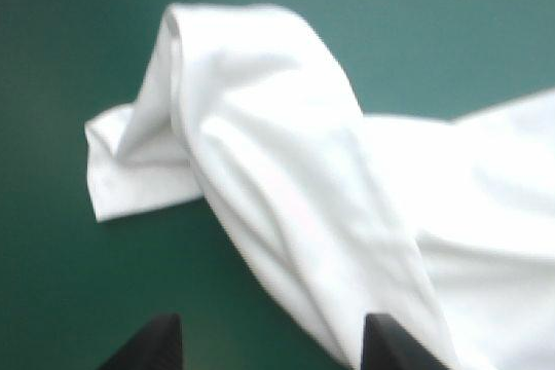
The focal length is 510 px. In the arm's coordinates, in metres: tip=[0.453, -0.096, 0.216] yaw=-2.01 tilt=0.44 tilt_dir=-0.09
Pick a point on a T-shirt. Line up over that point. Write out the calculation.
T-shirt: at (255, 170)
Spot straight below the gripper: (311, 298)
Error right in the picture ≈ -0.024 m
Error up in the picture ≈ 0.057 m
Picture right, in the arm's axes = (cos(yaw), sin(yaw)) = (cos(-2.01), sin(-2.01)) = (-0.425, -0.905)
Picture up, in the arm's axes = (-sin(yaw), cos(yaw)) = (0.905, -0.425)
Move = error right × picture right + error up × picture up = -0.024 × (-0.425, -0.905) + 0.057 × (0.905, -0.425) = (0.062, -0.003) m
New position = tip + move = (0.453, -0.096) + (0.062, -0.003) = (0.515, -0.099) m
Distance to move = √(0.062² + (-0.003)²) = 0.062 m
Lined up before the move (within 0.02 m)? 0.062 ≥ 0.02, so no
